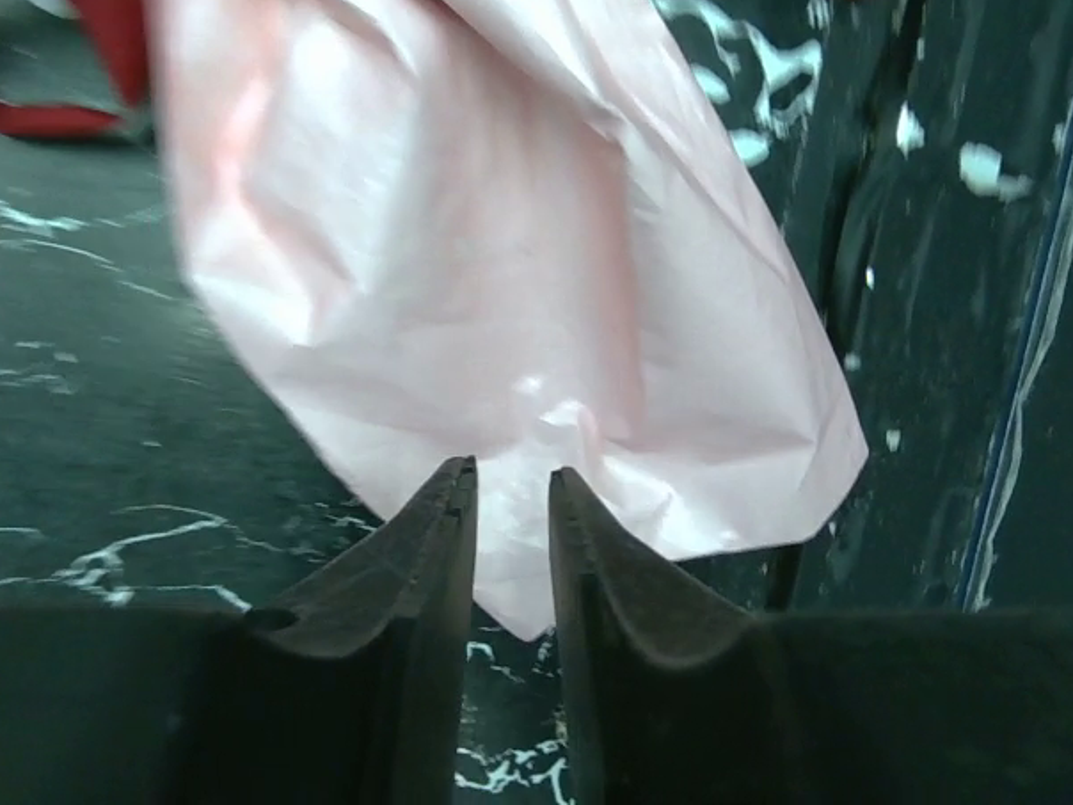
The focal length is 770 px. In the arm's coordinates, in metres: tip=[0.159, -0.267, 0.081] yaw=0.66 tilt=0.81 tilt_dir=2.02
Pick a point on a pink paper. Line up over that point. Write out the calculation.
Pink paper: at (494, 279)
Where the gripper would land: (475, 444)
Error right in the image ≈ 0.002 m
Error up in the image ≈ 0.039 m
Image right, in the arm's axes = (cos(yaw), sin(yaw)) = (cos(0.66), sin(0.66)) = (0.790, 0.613)
Image up, in the arm's axes = (-sin(yaw), cos(yaw)) = (-0.613, 0.790)
Move = error right × image right + error up × image up = 0.002 × (0.790, 0.613) + 0.039 × (-0.613, 0.790) = (-0.022, 0.032) m
New position = tip + move = (0.159, -0.267) + (-0.022, 0.032) = (0.137, -0.235) m
Length of the move = √((-0.022)² + 0.032²) = 0.039 m
Already lined up (within 0.02 m)? 0.039 ≥ 0.02, so no
